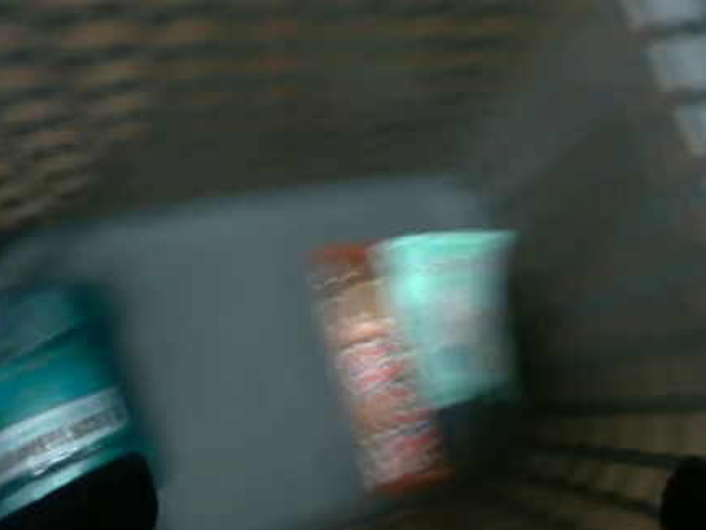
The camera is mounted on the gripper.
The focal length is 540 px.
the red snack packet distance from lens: 0.354 meters
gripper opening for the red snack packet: 0.050 meters
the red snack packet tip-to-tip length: 0.174 meters
